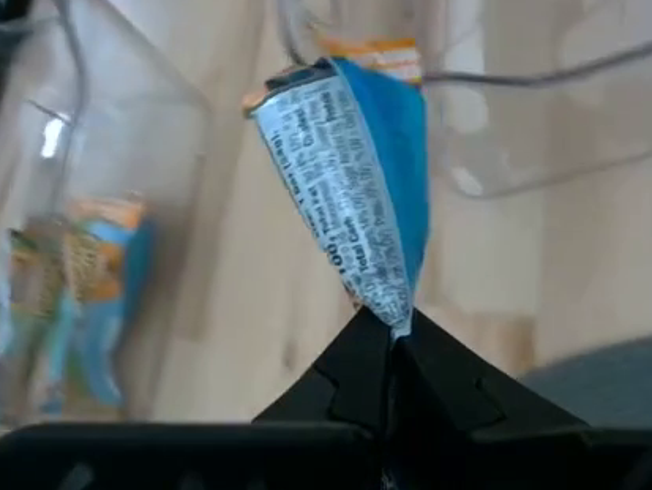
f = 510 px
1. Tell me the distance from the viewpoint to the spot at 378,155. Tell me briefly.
Its depth is about 93 mm.
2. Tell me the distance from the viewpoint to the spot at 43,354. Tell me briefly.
Its depth is about 239 mm.
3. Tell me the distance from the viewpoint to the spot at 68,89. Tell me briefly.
Its depth is about 354 mm.
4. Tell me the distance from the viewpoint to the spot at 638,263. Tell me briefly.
Its depth is about 173 mm.
